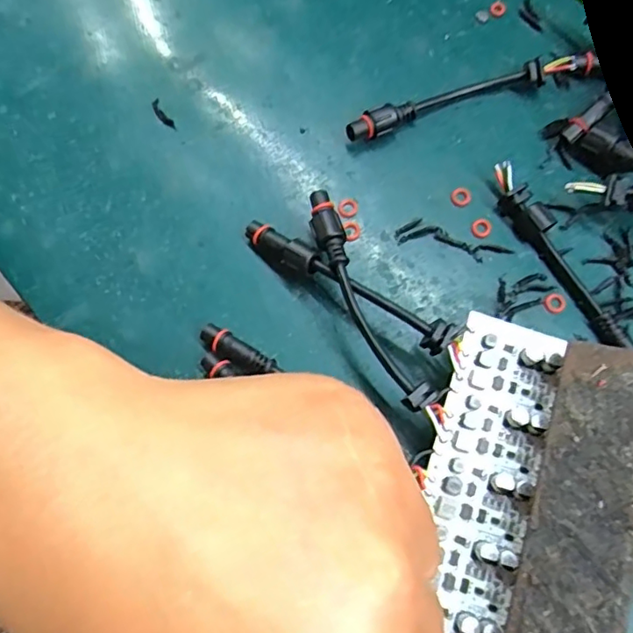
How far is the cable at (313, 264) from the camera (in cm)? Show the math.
Endpoints: (245, 231), (448, 343)
True size: about 9.4 cm
Apparent size = sqrt((448 - 245)^2 + (343 - 231)^2) = 232 px
Focal length: about 570 px
Distance = focal length * true size / apparent size = 570 * 9.4 / 232 = 23.1 cm
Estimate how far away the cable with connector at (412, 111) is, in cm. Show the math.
Endpoints: (345, 133), (577, 57)
True size: about 11.1 cm
Apparent size = sqrt((577 - 345)^2 + (133 - 57)^2) = 244 px
Distance = focal length * true size / apparent size = 570 * 11.1 / 244 = 25.9 cm
